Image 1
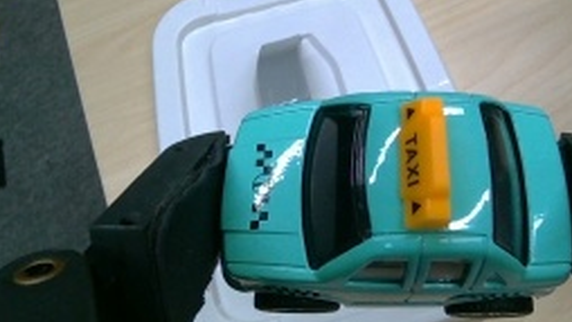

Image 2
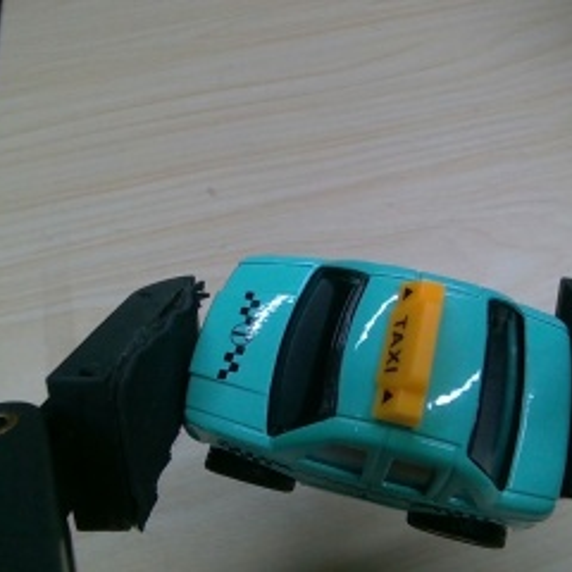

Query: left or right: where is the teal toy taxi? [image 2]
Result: right
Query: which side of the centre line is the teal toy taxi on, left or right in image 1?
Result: right
